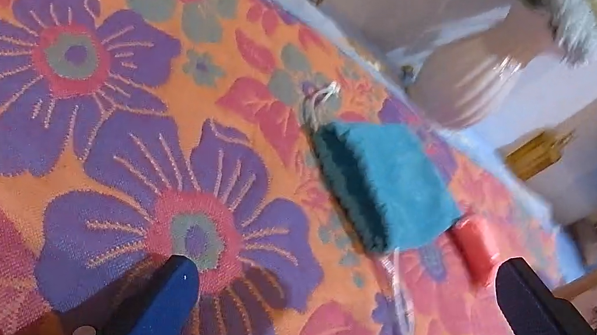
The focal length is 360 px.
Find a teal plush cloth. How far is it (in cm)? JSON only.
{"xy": [401, 183], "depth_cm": 23.5}
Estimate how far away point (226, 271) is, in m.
0.122
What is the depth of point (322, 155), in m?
0.200
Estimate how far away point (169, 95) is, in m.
0.146
